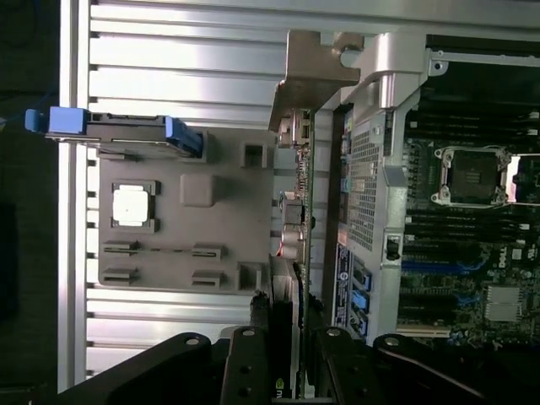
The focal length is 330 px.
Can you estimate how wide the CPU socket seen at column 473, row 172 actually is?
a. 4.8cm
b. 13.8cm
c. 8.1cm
c. 8.1cm
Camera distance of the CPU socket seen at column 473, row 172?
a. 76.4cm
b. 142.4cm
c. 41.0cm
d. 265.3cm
c. 41.0cm
